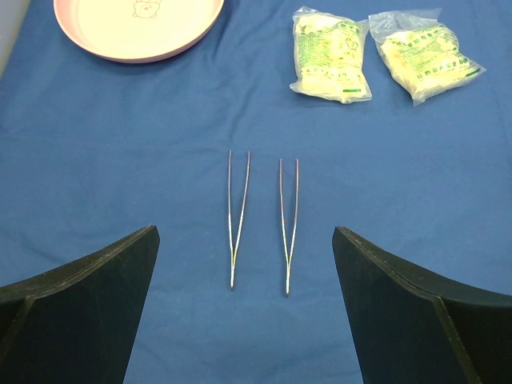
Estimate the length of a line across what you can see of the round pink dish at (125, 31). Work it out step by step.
True size ≈ 16.5 cm
Edge pixels: (64, 31), (207, 31)
Apparent size = 207 - 64 = 143 px
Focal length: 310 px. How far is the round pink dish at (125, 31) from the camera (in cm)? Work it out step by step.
Distance from the camera = focal length * true size / apparent size = 310 * 16.5 / 143 = 35.8 cm
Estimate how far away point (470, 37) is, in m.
0.371
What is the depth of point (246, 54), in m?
0.365
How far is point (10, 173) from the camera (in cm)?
32.3
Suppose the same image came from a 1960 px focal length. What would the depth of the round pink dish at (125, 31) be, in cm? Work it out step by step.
Distance from the camera = focal length * true size / apparent size = 1960 * 16.5 / 143 = 226.2 cm
